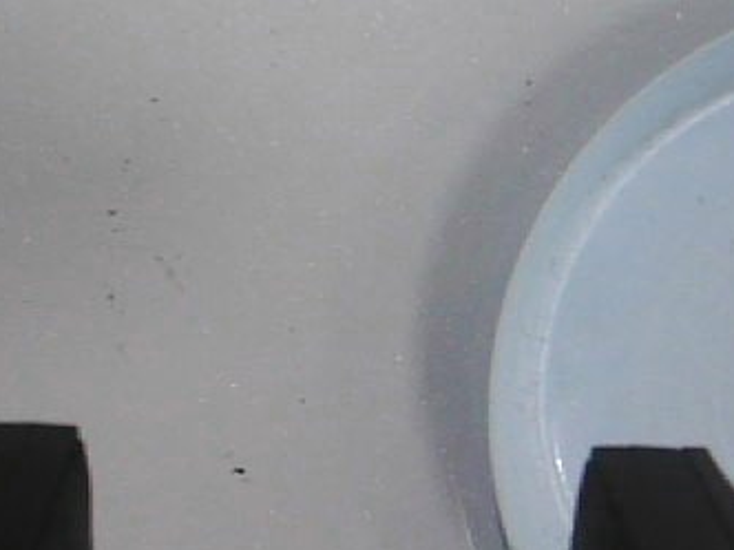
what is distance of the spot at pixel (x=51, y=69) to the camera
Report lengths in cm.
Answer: 26.1 cm from the camera.
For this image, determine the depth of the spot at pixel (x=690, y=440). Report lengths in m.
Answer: Around 0.259 m.
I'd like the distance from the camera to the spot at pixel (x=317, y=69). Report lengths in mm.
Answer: 259 mm.
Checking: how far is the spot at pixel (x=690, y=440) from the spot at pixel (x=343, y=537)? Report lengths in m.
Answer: I'd say 0.085 m.
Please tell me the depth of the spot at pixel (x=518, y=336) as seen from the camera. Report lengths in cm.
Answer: Maybe 25.9 cm.
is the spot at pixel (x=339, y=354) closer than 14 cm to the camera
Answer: Nope
